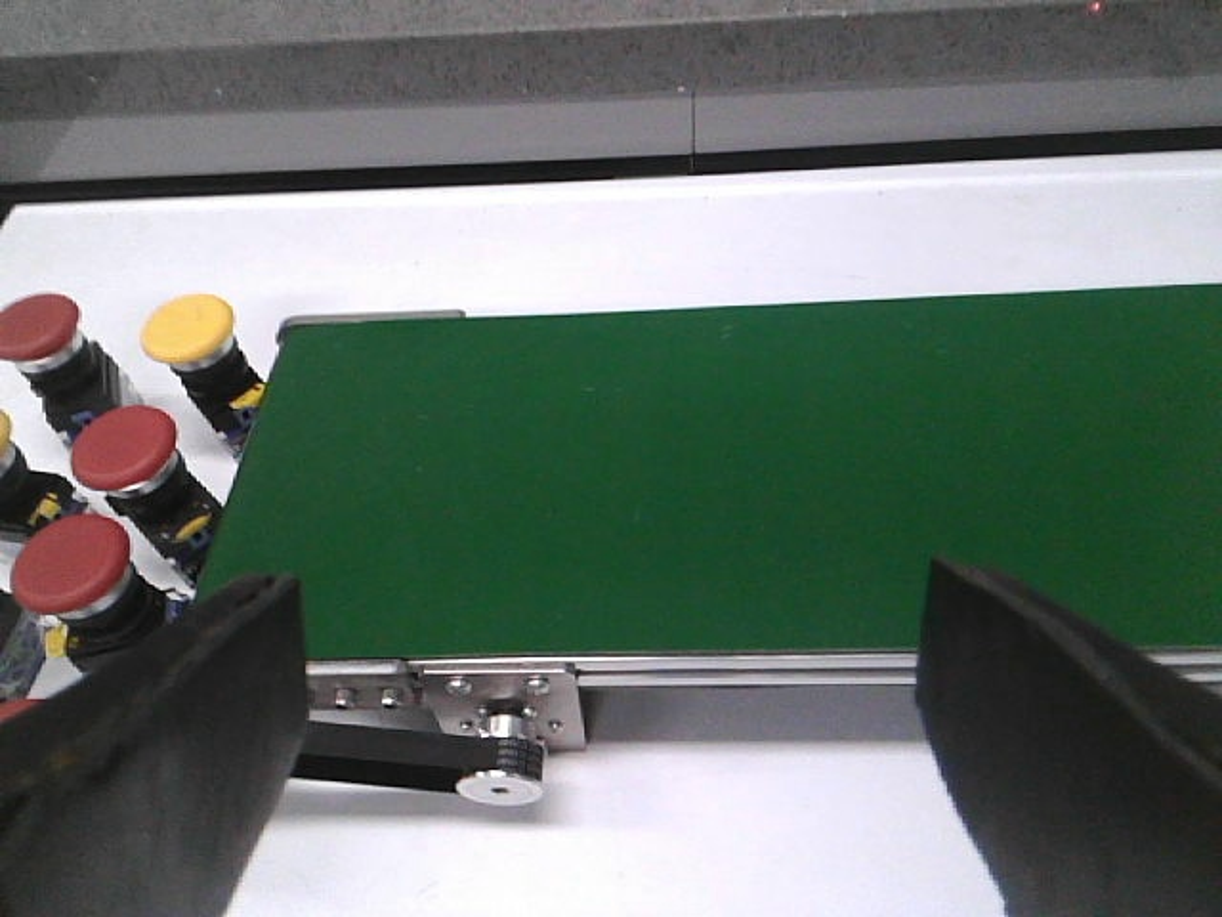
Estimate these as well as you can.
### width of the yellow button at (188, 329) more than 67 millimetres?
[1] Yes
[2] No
2

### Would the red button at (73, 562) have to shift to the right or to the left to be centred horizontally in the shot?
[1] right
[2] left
1

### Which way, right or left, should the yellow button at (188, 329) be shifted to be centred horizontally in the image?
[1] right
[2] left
1

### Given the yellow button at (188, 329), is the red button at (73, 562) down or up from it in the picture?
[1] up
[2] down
2

